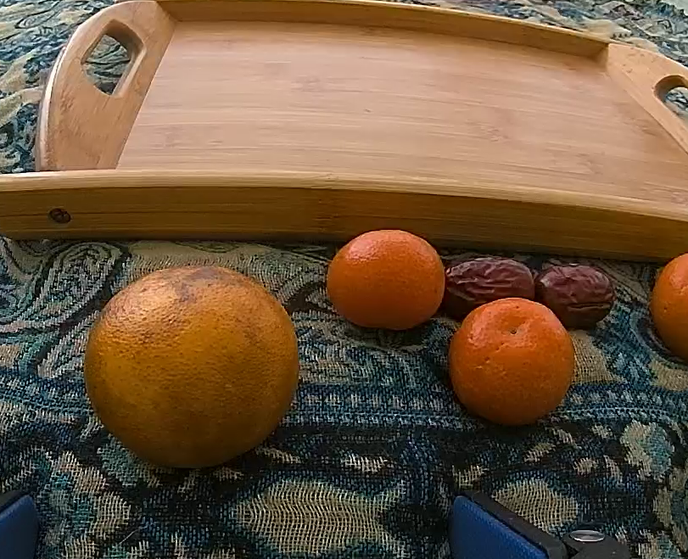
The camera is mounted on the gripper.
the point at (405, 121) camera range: 29.4 cm
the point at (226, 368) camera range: 12.9 cm
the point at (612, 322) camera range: 20.3 cm
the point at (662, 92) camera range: 37.0 cm
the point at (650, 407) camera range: 17.5 cm
